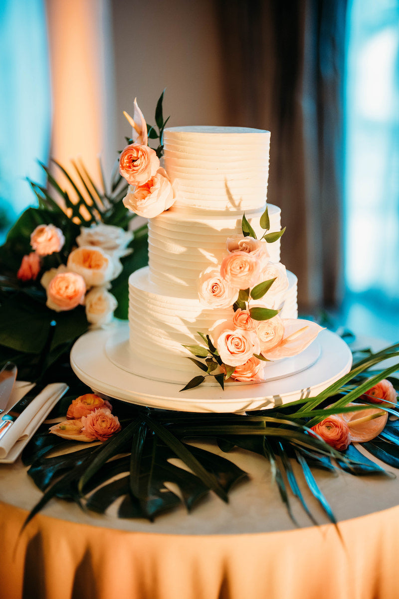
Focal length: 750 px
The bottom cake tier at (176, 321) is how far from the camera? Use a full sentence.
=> In this image, the depth of the bottom cake tier at (176, 321) is roughly 114 cm.
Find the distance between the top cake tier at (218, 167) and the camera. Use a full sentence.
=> From the lens, the top cake tier at (218, 167) is about 112 cm away.
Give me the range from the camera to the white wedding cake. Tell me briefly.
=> The depth of the white wedding cake is 112 cm.
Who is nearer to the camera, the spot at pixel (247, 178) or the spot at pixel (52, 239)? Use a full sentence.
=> In the depth comparison of the spot at pixel (247, 178) and the spot at pixel (52, 239), the closer one is the spot at pixel (247, 178).
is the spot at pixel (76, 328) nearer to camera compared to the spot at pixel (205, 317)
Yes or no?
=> no
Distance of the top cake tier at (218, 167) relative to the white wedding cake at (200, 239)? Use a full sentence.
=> The straight-line distance between the white wedding cake at (200, 239) and the top cake tier at (218, 167) is 11 cm.
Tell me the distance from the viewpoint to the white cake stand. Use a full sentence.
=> Along the camera's viewing axis, the white cake stand is 105 cm out.
